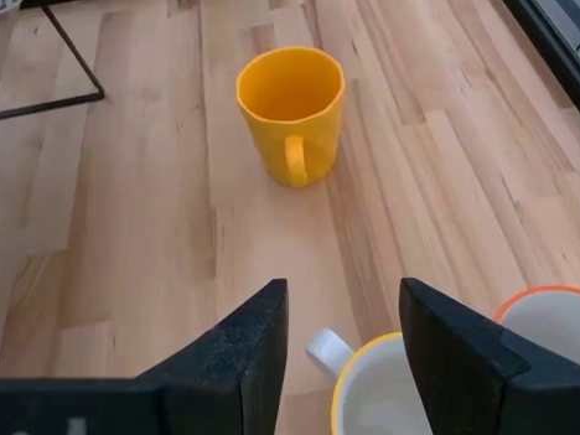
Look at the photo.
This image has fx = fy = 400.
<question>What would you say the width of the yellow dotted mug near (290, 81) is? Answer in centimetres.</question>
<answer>7.7 cm.</answer>
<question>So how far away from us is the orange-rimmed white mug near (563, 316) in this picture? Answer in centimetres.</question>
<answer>22.6 cm.</answer>
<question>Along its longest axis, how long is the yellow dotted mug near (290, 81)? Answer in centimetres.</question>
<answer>11.9 cm.</answer>
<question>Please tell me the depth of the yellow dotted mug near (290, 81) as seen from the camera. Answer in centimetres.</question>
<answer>36.0 cm.</answer>
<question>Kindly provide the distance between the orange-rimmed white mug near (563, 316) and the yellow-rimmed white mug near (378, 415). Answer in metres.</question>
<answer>0.124 m.</answer>
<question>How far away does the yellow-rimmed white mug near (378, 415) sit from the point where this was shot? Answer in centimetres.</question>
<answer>24.8 cm.</answer>
